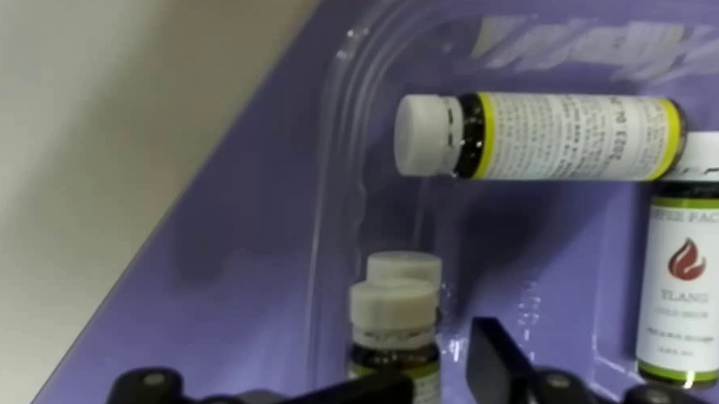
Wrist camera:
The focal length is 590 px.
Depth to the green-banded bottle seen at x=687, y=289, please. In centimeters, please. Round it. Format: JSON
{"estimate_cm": 18}

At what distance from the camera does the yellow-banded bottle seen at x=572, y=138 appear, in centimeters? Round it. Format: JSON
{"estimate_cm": 16}

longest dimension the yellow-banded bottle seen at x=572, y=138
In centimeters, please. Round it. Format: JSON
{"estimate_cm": 9}

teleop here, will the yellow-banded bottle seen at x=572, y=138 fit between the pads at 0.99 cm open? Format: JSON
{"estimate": false}

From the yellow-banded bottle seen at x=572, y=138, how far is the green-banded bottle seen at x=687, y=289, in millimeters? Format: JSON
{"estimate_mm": 64}

